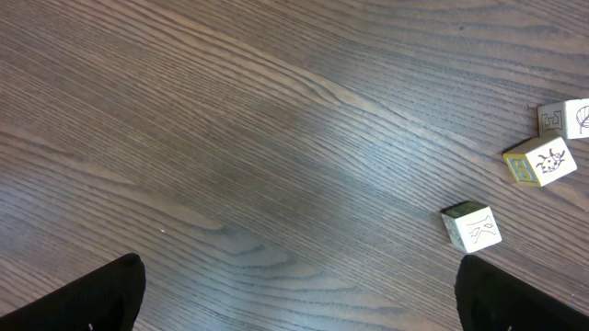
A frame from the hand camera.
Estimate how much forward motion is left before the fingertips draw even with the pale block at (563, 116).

About 15.8 cm

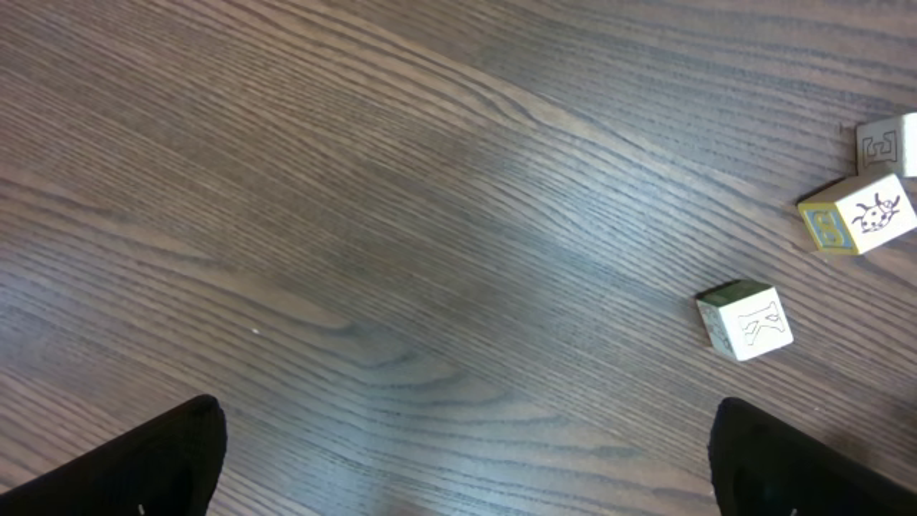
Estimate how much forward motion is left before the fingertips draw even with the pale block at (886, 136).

About 16.5 cm

